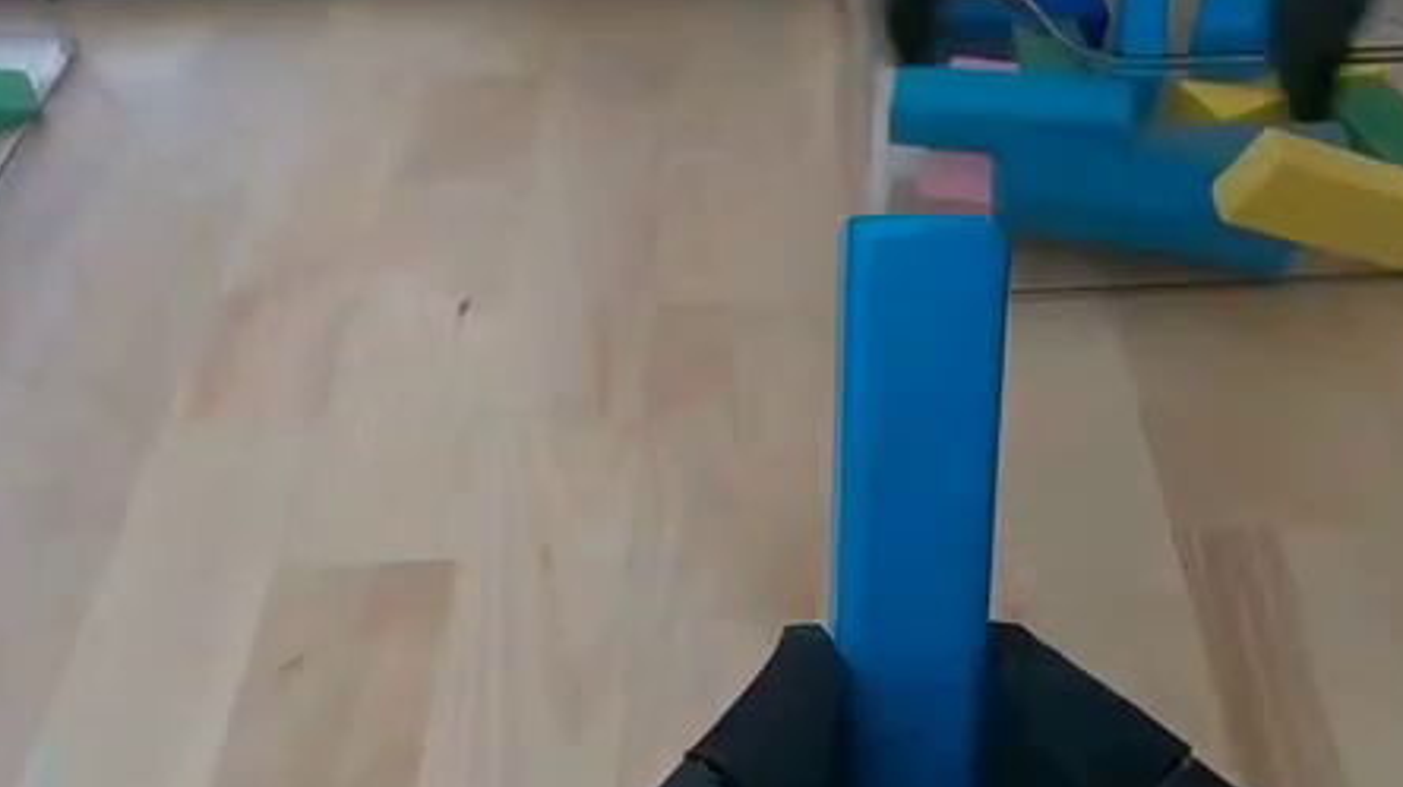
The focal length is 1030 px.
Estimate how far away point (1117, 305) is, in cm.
31.9
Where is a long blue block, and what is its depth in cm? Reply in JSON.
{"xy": [927, 263], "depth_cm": 9.4}
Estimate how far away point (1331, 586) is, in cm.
26.1
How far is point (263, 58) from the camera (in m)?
0.405
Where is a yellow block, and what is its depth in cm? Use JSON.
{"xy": [1300, 191], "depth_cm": 29.6}
